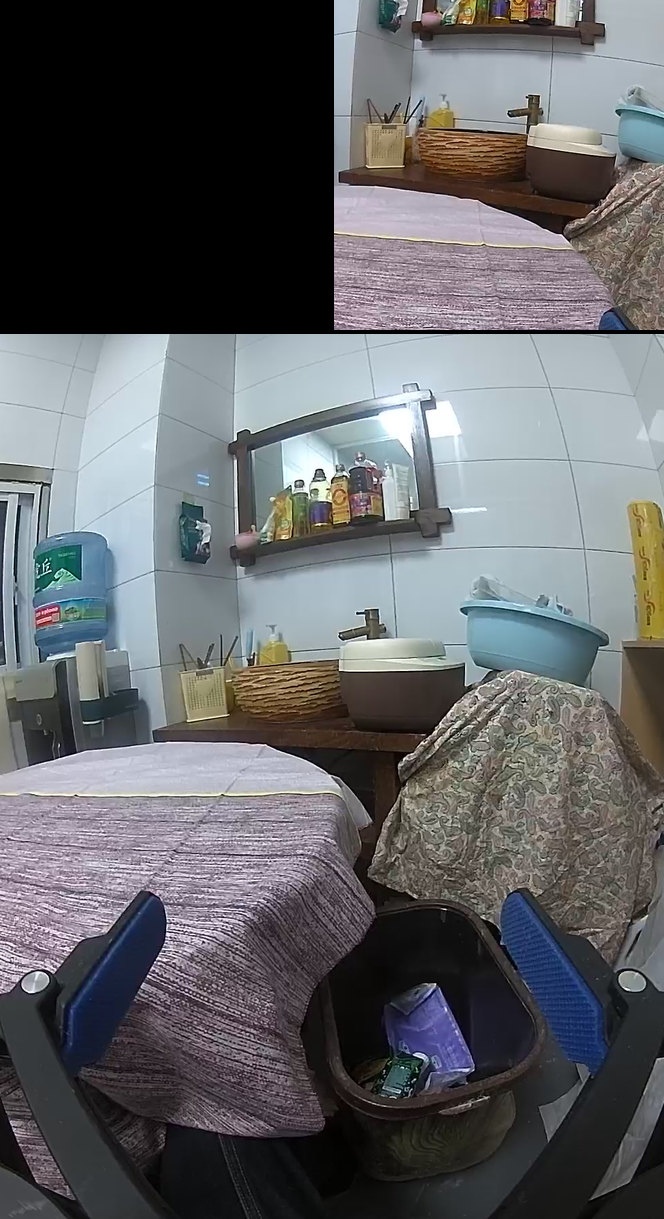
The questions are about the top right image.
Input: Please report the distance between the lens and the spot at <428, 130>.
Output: 1.032 m
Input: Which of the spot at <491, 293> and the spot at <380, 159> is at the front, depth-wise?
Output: The spot at <491, 293>
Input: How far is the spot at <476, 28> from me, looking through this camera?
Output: 1.289 m
